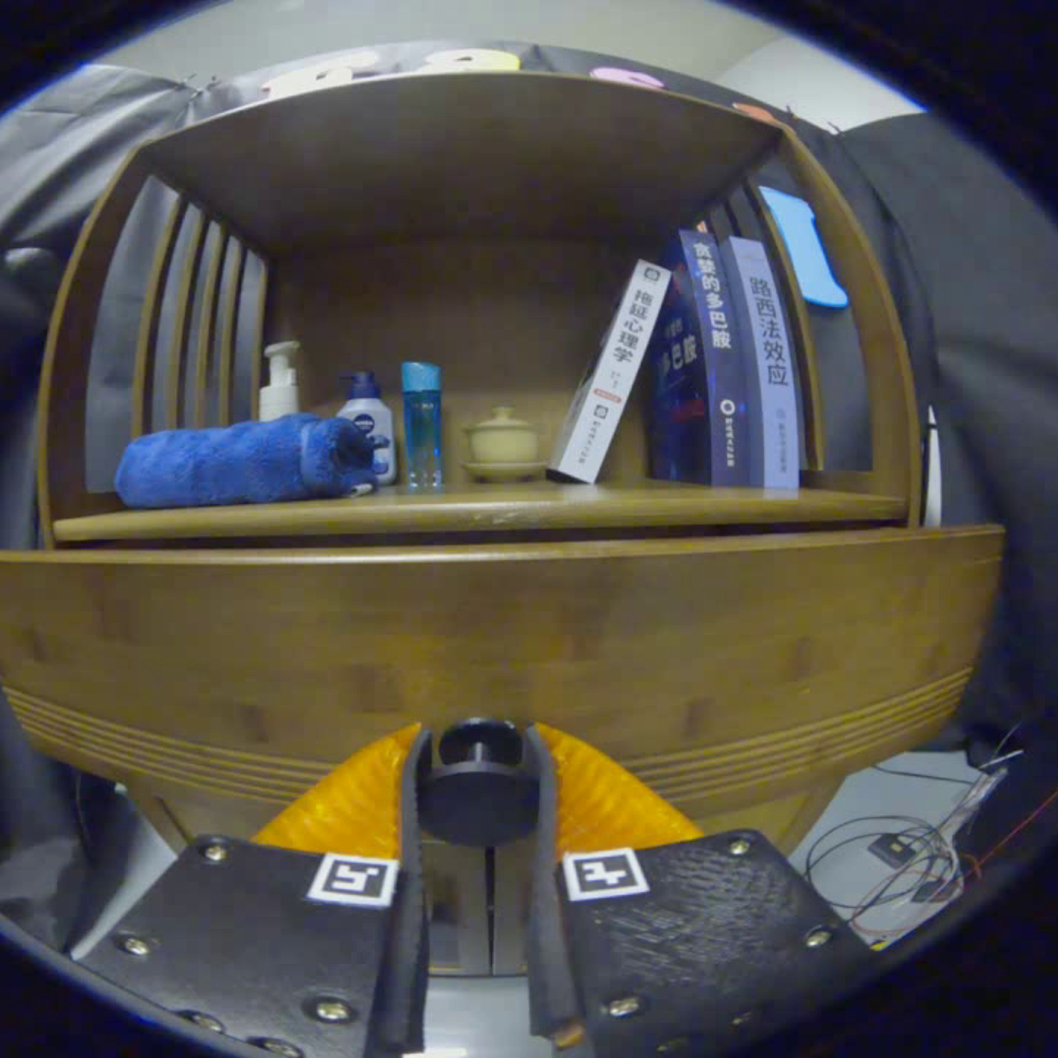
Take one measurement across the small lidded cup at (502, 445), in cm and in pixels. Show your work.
Actual span ~ 7.0 cm
Edges: (466, 445), (538, 445)
Span in pixels = 538 - 466 = 72 px
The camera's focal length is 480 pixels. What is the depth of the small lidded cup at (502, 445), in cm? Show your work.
Distance = focal length * actual span / span in pixels = 480 * 7.0 / 72 = 46.7 cm
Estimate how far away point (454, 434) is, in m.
0.551
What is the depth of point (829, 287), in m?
0.536
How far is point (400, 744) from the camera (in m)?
0.135
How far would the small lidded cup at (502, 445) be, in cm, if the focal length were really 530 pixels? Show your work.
Distance = focal length * actual span / span in pixels = 530 * 7.0 / 72 = 51.5 cm
